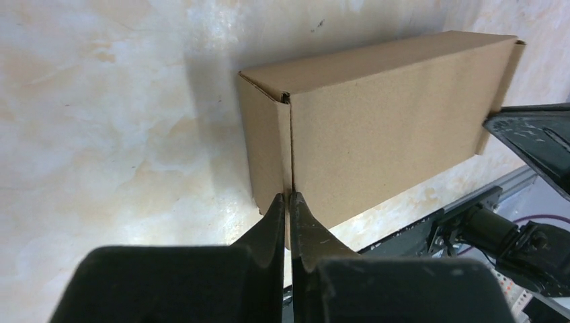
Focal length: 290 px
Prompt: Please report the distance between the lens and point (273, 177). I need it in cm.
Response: It's about 15.3 centimetres away.

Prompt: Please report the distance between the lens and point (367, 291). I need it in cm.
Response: I'd say 3.1 centimetres.

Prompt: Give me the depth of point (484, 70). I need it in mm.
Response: 185 millimetres.

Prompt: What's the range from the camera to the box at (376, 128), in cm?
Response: Roughly 15.7 centimetres from the viewpoint.

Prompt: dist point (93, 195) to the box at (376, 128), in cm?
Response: Just about 15.0 centimetres.

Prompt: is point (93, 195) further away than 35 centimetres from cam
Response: no

